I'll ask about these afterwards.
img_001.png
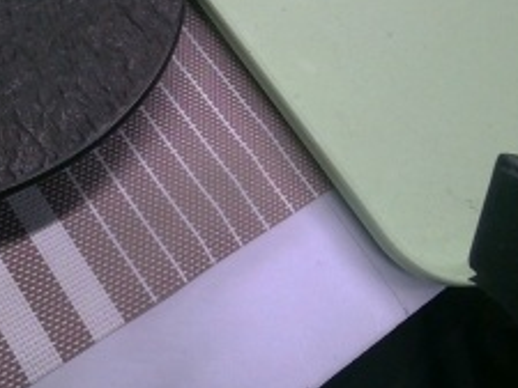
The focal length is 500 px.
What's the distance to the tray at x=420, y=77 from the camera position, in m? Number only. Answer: 0.237
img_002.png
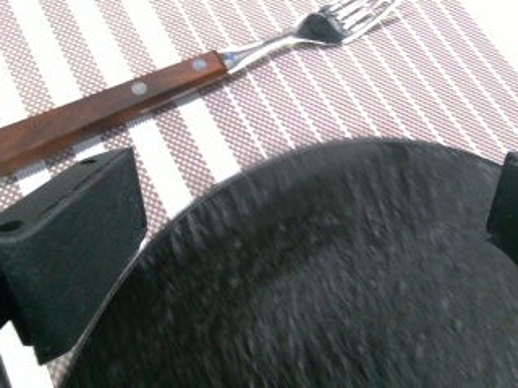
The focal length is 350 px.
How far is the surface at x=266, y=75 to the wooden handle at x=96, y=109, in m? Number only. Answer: 0.072
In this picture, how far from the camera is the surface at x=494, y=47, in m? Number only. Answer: 0.175
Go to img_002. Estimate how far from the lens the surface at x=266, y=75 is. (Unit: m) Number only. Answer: 0.162
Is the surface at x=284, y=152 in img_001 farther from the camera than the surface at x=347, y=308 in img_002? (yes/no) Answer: yes
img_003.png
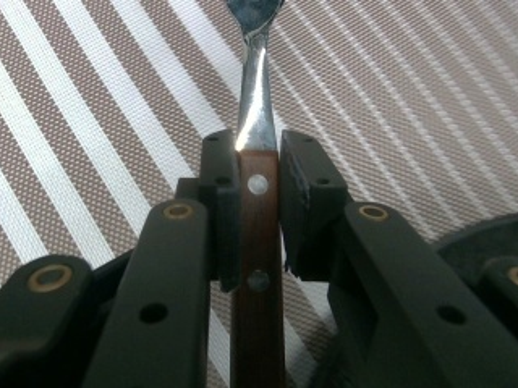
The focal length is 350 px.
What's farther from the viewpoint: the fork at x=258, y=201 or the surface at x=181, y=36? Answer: surface at x=181, y=36
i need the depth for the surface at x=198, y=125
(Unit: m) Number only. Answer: 0.148
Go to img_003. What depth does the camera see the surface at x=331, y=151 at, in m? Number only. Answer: 0.152
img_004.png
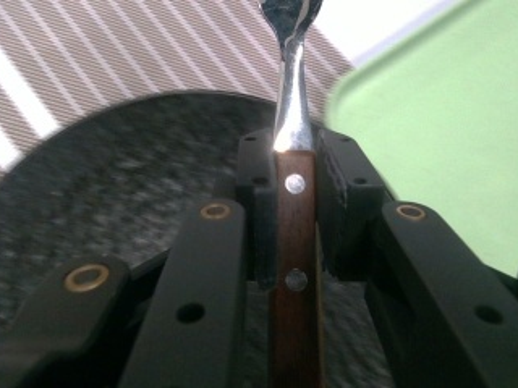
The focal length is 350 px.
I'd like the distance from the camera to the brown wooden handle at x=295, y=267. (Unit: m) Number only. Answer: 0.095
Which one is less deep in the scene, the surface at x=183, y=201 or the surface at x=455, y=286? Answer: surface at x=455, y=286
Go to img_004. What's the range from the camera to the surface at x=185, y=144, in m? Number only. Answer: 0.171
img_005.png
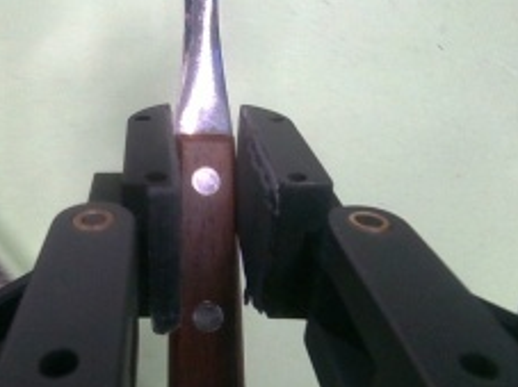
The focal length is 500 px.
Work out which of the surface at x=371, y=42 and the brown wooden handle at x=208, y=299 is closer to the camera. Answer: brown wooden handle at x=208, y=299
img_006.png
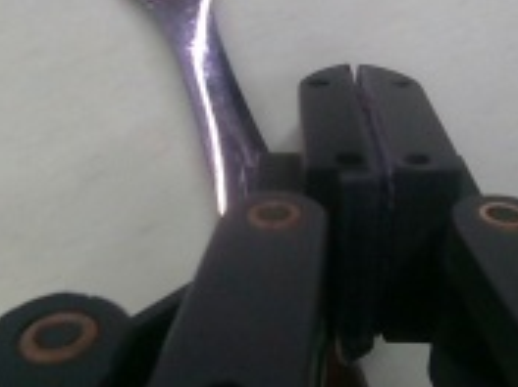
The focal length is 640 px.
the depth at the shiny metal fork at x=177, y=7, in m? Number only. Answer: 0.107
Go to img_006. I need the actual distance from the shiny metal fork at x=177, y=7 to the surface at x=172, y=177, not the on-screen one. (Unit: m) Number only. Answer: 0.029
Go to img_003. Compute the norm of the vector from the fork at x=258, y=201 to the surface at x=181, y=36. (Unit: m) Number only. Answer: 0.097
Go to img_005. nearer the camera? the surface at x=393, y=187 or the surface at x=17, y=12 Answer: surface at x=17, y=12
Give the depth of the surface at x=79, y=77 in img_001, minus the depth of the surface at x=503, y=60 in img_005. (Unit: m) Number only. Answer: -0.056
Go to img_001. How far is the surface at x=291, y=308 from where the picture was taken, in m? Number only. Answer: 0.176
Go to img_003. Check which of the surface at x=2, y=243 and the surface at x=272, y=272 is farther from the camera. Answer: surface at x=2, y=243
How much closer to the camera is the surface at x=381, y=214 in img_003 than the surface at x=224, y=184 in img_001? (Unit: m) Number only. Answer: 0.106
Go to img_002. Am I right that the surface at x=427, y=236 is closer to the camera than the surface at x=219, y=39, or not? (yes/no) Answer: yes
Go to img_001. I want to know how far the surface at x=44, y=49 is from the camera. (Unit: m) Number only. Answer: 0.176
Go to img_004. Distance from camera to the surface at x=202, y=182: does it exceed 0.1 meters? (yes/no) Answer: yes
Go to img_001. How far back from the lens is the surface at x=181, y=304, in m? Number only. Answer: 0.164
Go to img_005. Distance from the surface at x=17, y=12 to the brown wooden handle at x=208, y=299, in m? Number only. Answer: 0.130
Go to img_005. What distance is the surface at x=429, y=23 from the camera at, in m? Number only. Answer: 0.218
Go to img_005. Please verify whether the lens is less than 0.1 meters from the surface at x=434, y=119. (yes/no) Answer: no
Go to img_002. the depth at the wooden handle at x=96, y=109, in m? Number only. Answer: 0.143
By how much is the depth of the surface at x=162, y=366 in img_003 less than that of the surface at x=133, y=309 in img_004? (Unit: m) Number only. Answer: 0.024
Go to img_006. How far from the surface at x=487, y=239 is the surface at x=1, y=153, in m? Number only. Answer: 0.075
